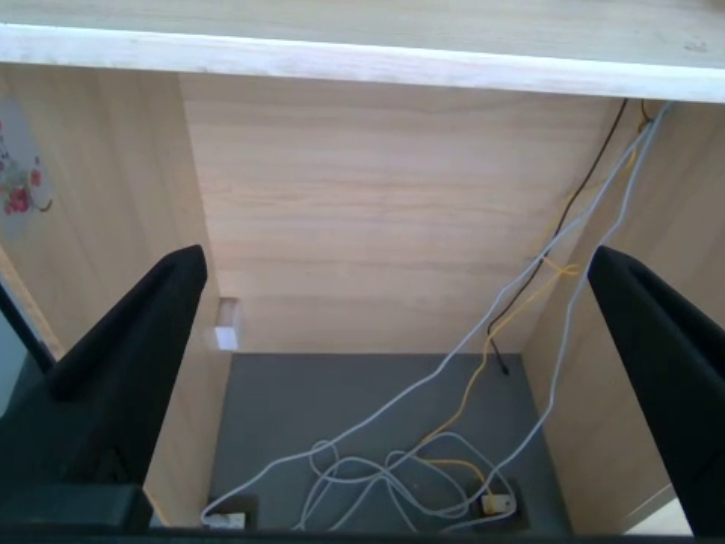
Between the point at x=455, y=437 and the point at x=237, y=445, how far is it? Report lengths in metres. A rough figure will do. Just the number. 0.47
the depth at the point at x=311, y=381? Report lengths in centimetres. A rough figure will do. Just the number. 119
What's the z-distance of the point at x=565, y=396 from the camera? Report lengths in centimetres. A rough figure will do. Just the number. 107
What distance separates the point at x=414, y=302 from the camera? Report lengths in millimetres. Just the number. 1129
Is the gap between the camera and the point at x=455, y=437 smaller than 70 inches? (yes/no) Yes.
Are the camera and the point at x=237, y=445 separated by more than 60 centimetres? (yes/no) Yes.
